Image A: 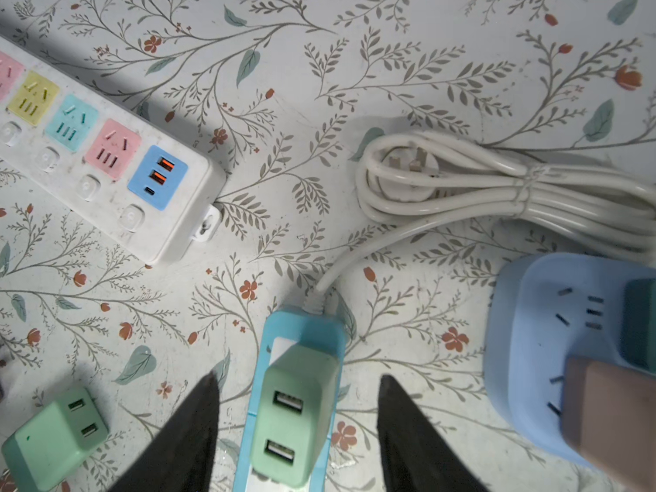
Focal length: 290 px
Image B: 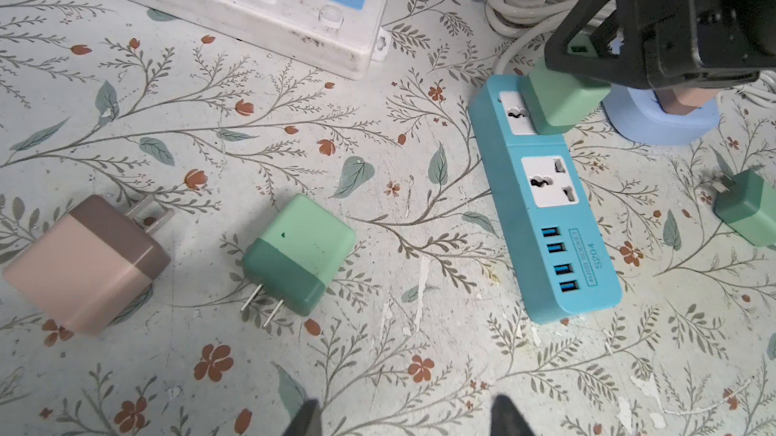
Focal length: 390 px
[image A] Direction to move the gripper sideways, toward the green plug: left.
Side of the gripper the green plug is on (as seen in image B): right
